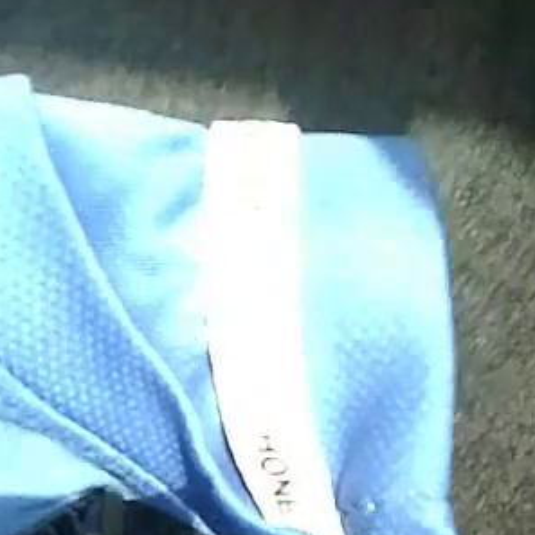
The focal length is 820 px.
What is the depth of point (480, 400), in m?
0.131
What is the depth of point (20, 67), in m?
0.119
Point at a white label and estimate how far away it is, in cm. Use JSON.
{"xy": [251, 195], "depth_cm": 12.0}
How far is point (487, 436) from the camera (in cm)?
13.2
